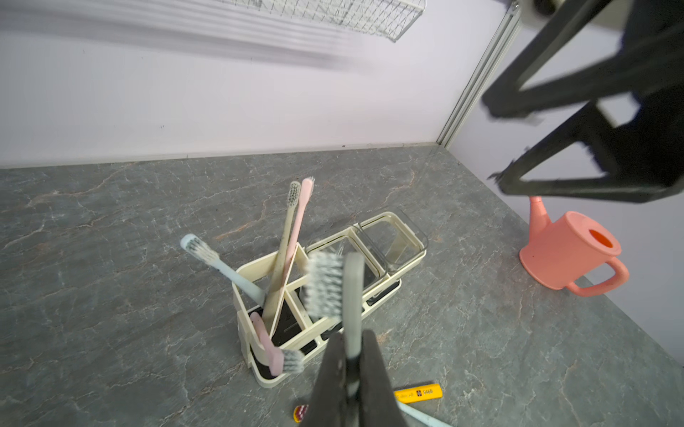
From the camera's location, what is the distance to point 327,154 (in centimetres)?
58.1

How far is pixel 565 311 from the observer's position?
44.6cm

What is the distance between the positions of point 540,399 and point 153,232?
1.899 feet

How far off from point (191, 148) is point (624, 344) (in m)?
0.88

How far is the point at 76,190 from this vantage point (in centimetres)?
35.1

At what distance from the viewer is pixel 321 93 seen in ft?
1.75

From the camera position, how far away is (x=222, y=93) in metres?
0.44

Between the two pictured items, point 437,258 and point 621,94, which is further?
point 437,258

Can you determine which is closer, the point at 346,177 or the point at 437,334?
the point at 437,334

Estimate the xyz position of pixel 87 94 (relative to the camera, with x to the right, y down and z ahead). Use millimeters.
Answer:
(-388, -164, 360)

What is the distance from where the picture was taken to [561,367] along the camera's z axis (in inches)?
14.43

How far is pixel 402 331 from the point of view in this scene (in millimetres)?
339

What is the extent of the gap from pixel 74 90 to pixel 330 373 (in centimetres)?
52.6

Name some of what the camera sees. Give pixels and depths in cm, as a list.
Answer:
- toothbrush holder (392, 221): 35.1 cm
- grey toothbrush (351, 296): 7.7 cm

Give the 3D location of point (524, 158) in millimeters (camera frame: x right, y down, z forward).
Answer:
(118, -32, 158)

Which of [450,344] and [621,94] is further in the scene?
[450,344]

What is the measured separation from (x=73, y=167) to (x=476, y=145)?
921 mm

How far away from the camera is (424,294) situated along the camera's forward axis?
0.39 metres
